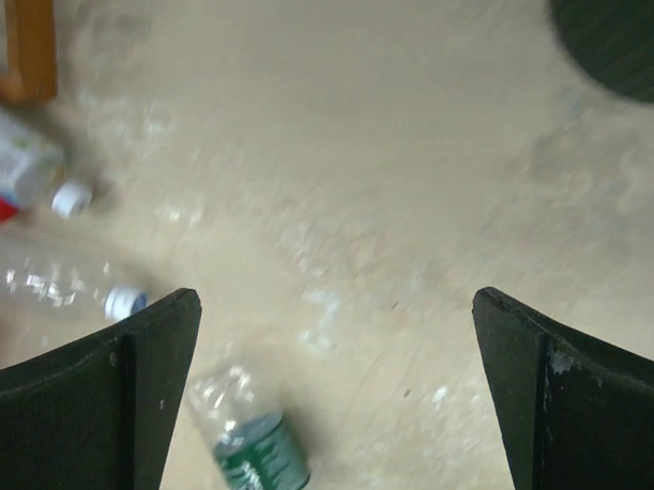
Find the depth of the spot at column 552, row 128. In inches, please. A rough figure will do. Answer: The spot at column 552, row 128 sits about 14 in away.
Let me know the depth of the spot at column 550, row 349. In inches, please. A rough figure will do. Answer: Roughly 4 in.
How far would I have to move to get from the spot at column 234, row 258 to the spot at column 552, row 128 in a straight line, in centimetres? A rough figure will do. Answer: Close to 28 cm.
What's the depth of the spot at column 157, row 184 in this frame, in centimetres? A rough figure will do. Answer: Maybe 42 cm.
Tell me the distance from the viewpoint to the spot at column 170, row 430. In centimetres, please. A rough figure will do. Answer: The camera is 12 cm from the spot at column 170, row 430.
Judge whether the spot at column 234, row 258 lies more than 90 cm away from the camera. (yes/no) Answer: no
